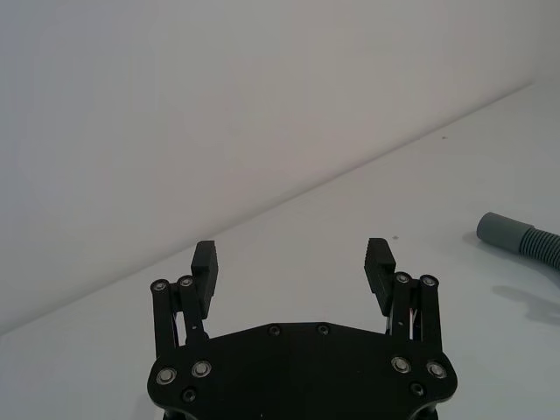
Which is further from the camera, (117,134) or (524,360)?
(117,134)

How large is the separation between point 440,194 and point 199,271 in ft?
1.186

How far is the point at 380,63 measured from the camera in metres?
0.462

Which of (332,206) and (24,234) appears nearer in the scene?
(24,234)

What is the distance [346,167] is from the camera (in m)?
0.503

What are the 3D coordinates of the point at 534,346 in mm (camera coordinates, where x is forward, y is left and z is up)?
(241, -180, -96)

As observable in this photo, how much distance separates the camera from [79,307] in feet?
1.048

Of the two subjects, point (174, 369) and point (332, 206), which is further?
point (332, 206)

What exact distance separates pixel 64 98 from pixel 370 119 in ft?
1.235

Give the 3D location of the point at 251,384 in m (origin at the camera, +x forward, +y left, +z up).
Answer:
(0.092, 0.007, -0.047)

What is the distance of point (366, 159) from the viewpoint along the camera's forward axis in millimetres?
521

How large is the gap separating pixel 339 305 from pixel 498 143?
0.410 m

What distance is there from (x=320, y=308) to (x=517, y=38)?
0.647 meters

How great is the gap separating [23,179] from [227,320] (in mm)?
206

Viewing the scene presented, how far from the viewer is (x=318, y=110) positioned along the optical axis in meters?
0.437

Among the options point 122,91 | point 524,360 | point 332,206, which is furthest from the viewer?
point 332,206

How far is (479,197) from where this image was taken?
0.409 m

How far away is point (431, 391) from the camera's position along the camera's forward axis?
91 millimetres

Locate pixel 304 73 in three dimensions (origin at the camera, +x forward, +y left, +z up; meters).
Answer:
(0.402, -0.029, 0.162)

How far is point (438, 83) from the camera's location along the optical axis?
0.547 meters

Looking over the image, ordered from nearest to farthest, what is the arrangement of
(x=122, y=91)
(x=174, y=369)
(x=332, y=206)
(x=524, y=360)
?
(x=174, y=369)
(x=524, y=360)
(x=122, y=91)
(x=332, y=206)

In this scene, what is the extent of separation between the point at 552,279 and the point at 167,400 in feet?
1.082

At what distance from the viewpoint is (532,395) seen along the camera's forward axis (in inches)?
8.40
